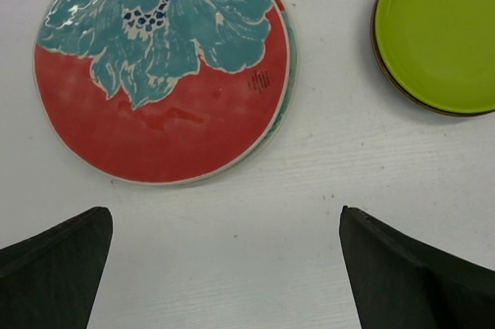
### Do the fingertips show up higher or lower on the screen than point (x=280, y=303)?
Higher.

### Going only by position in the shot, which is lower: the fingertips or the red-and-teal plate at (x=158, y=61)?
The fingertips.

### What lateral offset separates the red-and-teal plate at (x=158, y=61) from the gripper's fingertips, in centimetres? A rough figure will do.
Left by 6 centimetres.

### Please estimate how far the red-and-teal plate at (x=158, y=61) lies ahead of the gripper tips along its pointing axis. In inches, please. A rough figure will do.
8 inches.

